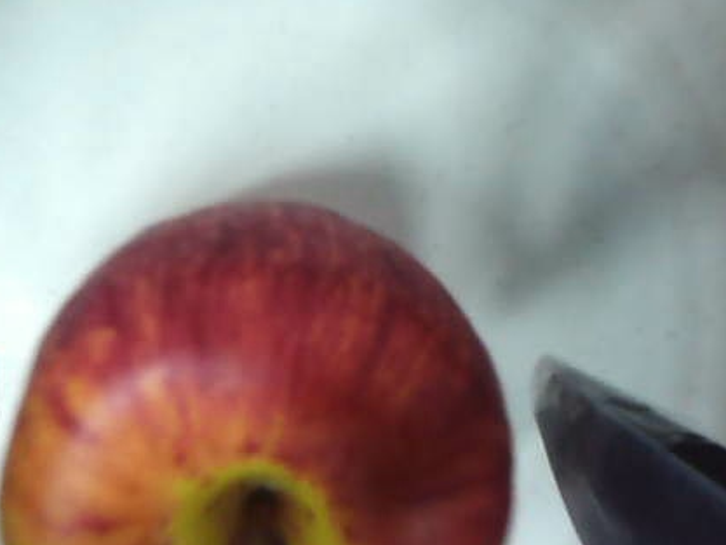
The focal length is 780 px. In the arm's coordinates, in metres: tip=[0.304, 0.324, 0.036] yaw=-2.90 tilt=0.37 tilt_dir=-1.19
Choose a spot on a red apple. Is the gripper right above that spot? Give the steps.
Red apple: at (260, 422)
Where the gripper would land: (269, 379)
Gap right in the picture ≈ 0.001 m
Gap up in the picture ≈ 0.005 m, ignoring height (the point only appears below the landing spot because of the viewpoint)
Picture right, in the arm's axes = (cos(yaw), sin(yaw)) = (cos(-2.90), sin(-2.90)) = (-0.971, -0.239)
Picture up, in the arm's axes = (-sin(yaw), cos(yaw)) = (0.239, -0.971)
Move = gap right · picture right + gap up · picture up = 0.001 · (-0.971, -0.239) + 0.005 · (0.239, -0.971) = (0.000, -0.005) m
Target = tip + move = (0.304, 0.324) + (0.000, -0.005) = (0.304, 0.319) m
Distance to move = √(0.000² + (-0.005)²) = 0.005 m
Lined up (within 0.02 m)? 0.005 < 0.02, so yes
